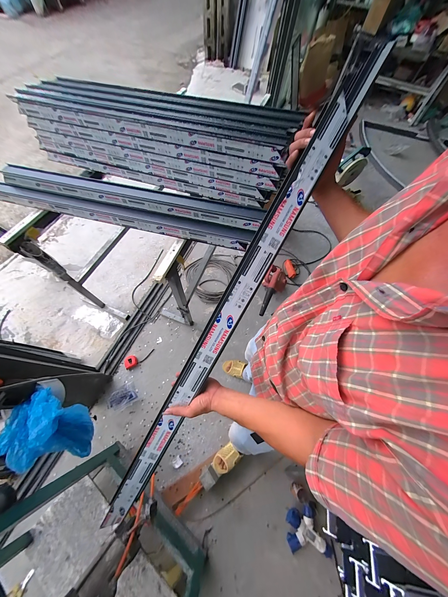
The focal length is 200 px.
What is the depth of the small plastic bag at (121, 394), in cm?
124.1
